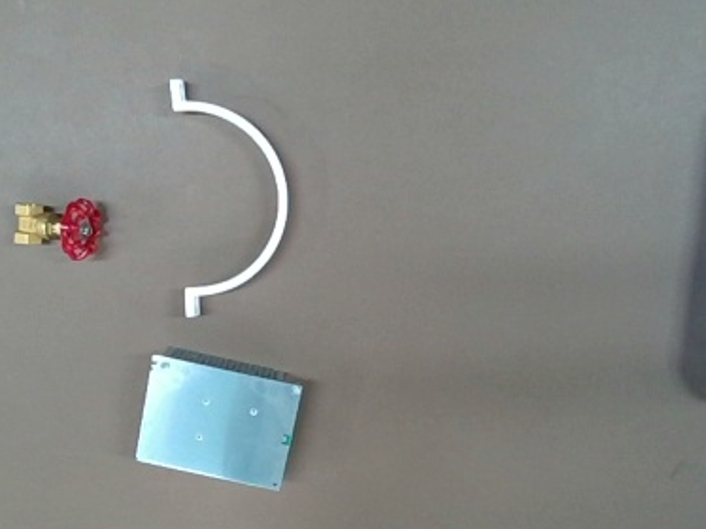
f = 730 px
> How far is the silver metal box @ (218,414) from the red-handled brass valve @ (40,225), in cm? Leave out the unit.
22.1
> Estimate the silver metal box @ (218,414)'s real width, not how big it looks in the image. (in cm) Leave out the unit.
13.0
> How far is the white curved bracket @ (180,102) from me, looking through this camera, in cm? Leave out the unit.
59.6
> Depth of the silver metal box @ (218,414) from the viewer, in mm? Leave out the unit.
629
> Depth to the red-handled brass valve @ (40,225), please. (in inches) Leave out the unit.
24.5
